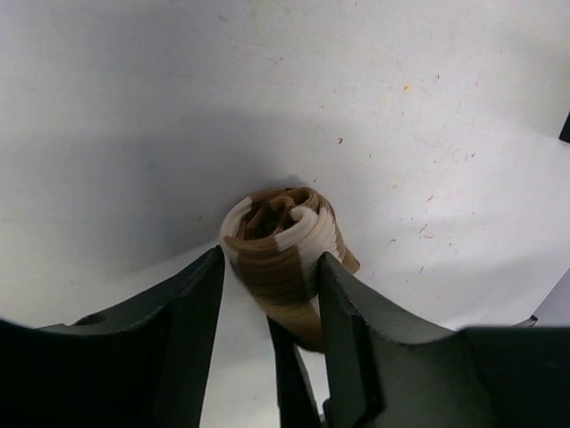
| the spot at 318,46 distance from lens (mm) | 139 |
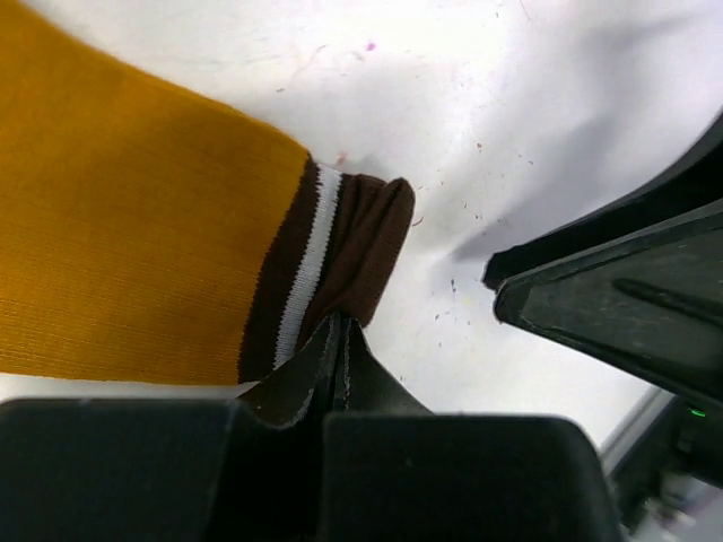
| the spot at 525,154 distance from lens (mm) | 218 |
